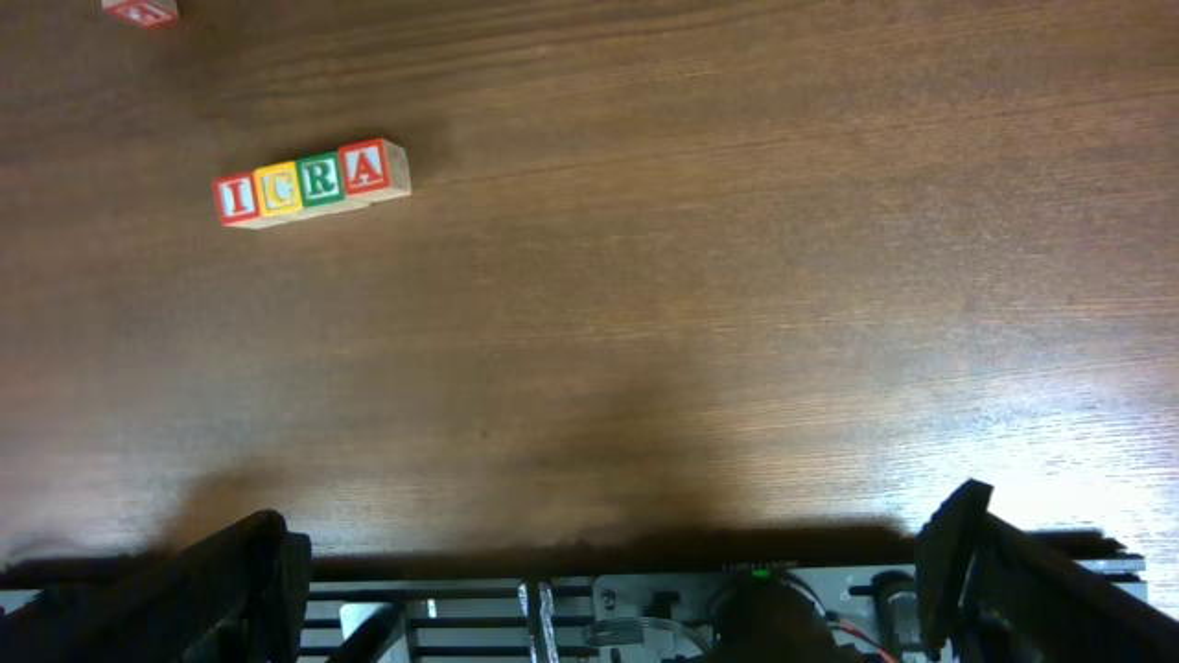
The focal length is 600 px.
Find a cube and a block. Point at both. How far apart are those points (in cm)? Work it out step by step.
Cube: at (321, 181), depth ~ 36.8 cm
Block: at (374, 162), depth ~ 36.1 cm
Offset in the image plane ~ 3.7 cm
Depth offset = 36.8 - 36.1 = 0.7 cm
Total distance = sqrt(offset in the image plane**2 + depth offset**2) = sqrt(3.7**2 + 0.7**2) = 3.8 cm
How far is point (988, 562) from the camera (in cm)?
7.7
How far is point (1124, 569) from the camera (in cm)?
32.6
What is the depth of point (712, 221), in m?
0.359
